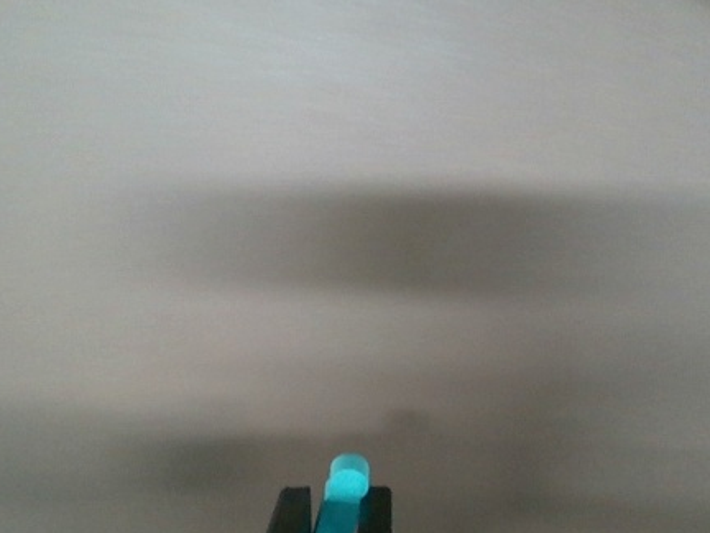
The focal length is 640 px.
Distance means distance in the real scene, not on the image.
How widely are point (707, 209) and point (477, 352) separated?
3.16 inches

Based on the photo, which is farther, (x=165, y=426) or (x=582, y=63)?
(x=165, y=426)

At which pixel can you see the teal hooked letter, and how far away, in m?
(347, 471), 0.146 m

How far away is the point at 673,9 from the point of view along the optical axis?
0.175 meters

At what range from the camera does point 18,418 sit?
0.683 ft

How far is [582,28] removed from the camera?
0.580 ft

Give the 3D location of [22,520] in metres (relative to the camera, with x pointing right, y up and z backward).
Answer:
(-0.113, -0.086, -0.216)

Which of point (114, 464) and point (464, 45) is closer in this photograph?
point (464, 45)

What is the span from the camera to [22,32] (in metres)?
0.184

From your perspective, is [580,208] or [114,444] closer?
[580,208]

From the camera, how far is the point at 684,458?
0.201m

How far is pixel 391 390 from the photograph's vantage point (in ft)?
0.658

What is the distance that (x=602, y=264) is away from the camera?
0.190 metres

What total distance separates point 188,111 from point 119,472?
12.0 cm

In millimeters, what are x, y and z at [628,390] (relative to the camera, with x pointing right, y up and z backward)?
(87, -39, -198)

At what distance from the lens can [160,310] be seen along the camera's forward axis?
0.651 feet

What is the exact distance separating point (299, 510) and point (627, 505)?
0.397ft

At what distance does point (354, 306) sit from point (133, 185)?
0.075 metres
